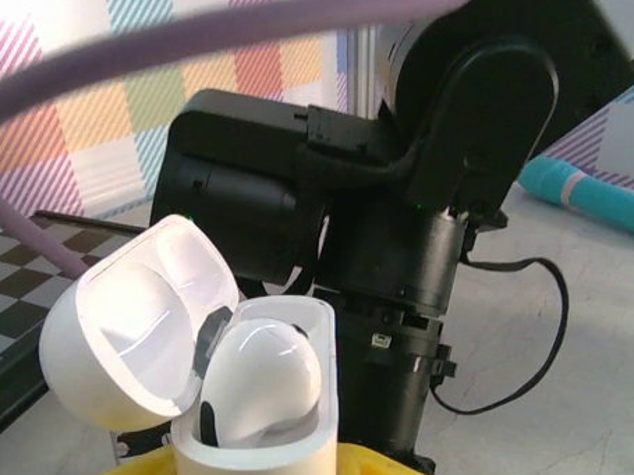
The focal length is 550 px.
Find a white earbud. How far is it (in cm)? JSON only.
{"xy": [262, 376], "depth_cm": 6.6}
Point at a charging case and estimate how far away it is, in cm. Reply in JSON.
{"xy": [133, 333], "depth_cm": 7.1}
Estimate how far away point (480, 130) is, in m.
0.163
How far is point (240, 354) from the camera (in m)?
0.067
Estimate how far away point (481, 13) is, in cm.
15.6
